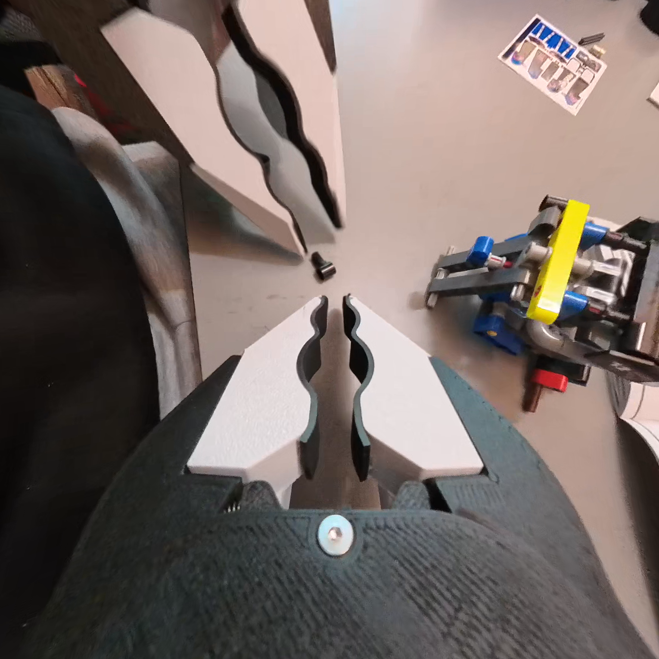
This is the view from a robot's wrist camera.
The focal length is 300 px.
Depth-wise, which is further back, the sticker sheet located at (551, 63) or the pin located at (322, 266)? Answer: The sticker sheet.
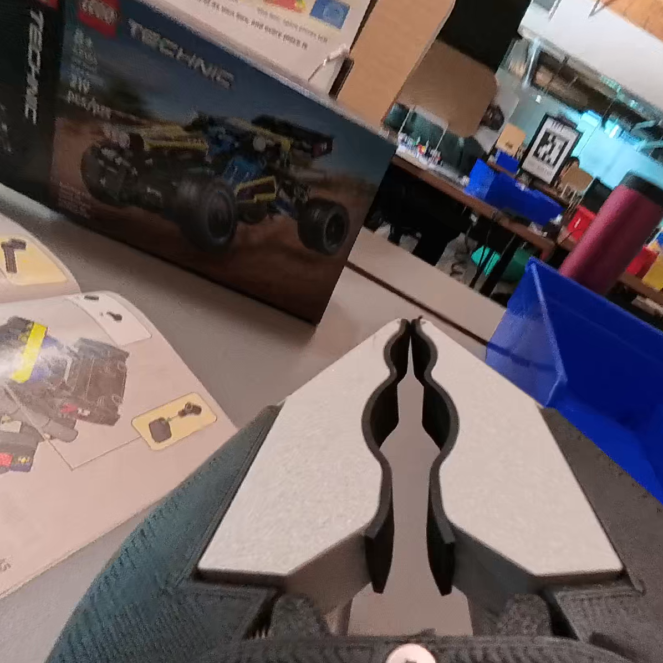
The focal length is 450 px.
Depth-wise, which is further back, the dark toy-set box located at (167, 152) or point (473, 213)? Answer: Point (473, 213).
